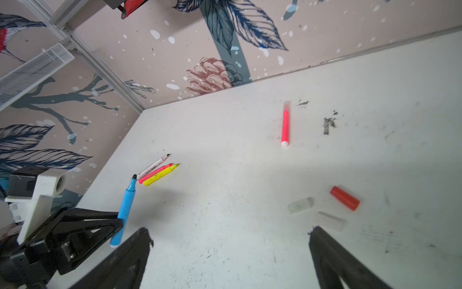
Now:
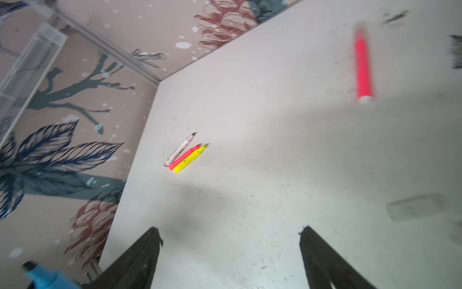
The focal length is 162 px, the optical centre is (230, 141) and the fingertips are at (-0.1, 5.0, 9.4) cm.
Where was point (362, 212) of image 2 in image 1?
[276, 209]
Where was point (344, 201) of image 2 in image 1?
[267, 203]
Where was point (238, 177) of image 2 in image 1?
[199, 189]
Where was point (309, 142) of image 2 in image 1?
[251, 166]
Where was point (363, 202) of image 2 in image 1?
[277, 203]
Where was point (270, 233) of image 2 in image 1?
[218, 229]
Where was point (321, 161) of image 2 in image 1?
[257, 178]
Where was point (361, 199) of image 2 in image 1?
[276, 202]
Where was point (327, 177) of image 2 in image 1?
[259, 189]
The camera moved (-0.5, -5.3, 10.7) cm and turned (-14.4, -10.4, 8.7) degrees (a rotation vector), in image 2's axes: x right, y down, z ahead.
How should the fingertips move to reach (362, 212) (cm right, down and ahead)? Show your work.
Same point in image 1: (276, 209)
Lens distortion: small
Without the rotation = (276, 209) rotated by (14.4, 10.4, -8.7) degrees = (313, 158)
Disparity in y = 158 - 212 = -54 px
Pixels from centre = 158 - 141 = 17 px
Depth = (focal length * move down - pixels from centre * move ahead) / disparity = (162 * (-5.3) - 17 * 10.7) / (-54) = (-858.6 - 181.9) / (-54) = -1040.5 / (-54) = 19.3 cm
Right of the camera ~ 15.8 cm
Down from the camera ~ 7.8 cm
From the fingertips = (right, down, depth) - fingertips = (15.8, 7.8, 19.3) - (-0.1, 5.0, 9.4) = (15.9, 2.8, 9.9) cm
Would closing now pinch that exact spot? no
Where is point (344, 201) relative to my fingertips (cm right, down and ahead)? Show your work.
Same point in image 1: (267, 203)
Lens distortion: small
Without the rotation = (267, 203) rotated by (14.4, 10.4, -8.7) degrees = (303, 154)
Disparity in y = 154 - 201 = -47 px
Pixels from centre = 154 - 141 = 13 px
Depth = (focal length * move down - pixels from centre * move ahead) / disparity = (162 * (-5.3) - 13 * 10.7) / (-47) = (-858.6 - 139.1) / (-47) = -997.7 / (-47) = 21.2 cm
Right of the camera ~ 14.9 cm
Down from the camera ~ 7.2 cm
From the fingertips = (right, down, depth) - fingertips = (14.9, 7.2, 21.2) - (-0.1, 5.0, 9.4) = (15.0, 2.2, 11.8) cm
Would closing now pinch that exact spot? no
